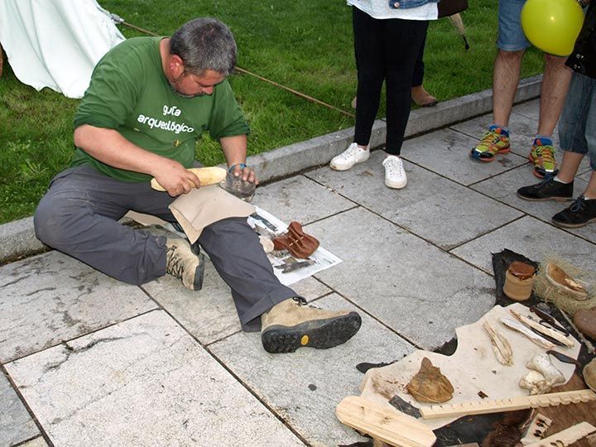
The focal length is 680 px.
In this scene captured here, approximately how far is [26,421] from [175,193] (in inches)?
45.1

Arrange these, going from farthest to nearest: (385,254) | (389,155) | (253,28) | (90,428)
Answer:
1. (253,28)
2. (389,155)
3. (385,254)
4. (90,428)

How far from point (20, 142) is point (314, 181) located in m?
1.91

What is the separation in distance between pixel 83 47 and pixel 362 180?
7.89 ft

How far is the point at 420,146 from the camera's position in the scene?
5191 mm

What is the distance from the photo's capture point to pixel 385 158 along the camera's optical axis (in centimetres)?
472

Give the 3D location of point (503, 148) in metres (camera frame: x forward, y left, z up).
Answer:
(5.04, -1.51, 0.55)

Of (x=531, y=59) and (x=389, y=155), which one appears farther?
(x=531, y=59)

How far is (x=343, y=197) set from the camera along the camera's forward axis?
14.3 feet

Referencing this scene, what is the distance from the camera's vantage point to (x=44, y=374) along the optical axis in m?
2.74

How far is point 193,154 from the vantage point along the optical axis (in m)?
3.54

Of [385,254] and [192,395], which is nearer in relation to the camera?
[192,395]

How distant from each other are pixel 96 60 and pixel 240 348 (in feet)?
10.3

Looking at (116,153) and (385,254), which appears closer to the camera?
(116,153)

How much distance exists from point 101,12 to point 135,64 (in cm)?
255

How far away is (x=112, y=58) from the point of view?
3109mm

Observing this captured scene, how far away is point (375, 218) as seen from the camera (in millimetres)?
4109

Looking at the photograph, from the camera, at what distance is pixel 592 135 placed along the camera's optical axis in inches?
158

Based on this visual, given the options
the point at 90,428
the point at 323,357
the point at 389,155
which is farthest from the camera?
the point at 389,155

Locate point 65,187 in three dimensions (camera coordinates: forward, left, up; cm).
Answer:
(324, 110, 17)

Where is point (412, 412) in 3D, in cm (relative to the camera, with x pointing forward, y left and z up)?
(261, -44, -72)

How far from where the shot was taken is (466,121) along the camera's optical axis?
5727mm

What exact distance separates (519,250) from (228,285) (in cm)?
172
